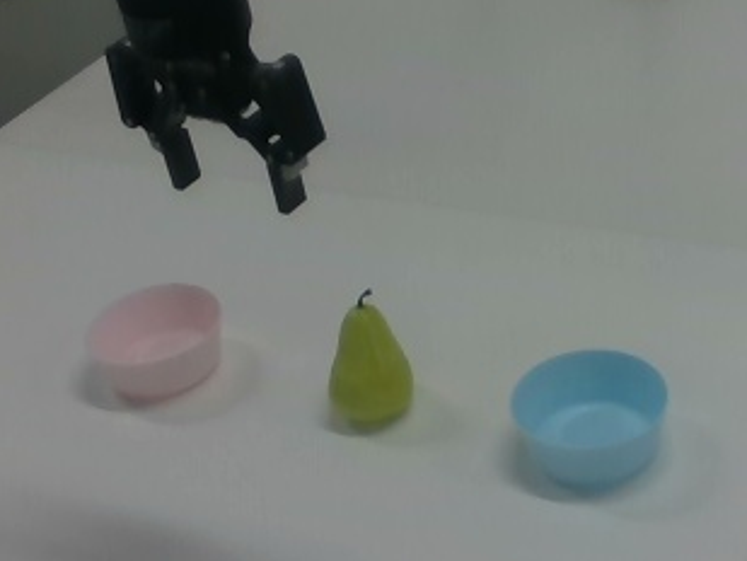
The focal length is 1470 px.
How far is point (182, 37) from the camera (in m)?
0.85
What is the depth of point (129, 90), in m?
0.94
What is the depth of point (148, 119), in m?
0.95
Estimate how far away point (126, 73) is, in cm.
93.1
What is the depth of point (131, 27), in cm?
86.3
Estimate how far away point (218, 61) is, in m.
0.88
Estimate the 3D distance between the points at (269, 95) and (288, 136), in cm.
2.8
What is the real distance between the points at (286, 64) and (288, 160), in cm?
6.2
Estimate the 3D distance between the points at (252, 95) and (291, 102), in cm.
4.0
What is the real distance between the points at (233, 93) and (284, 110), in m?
0.04
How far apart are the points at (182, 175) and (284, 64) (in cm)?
14.3
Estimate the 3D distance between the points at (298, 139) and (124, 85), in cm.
13.7
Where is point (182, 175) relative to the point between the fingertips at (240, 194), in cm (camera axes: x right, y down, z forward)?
-4.0, -1.4, 1.5
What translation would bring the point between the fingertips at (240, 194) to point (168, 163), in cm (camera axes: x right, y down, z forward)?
-4.8, -2.1, 0.6
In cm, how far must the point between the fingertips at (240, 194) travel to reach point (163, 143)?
6.0
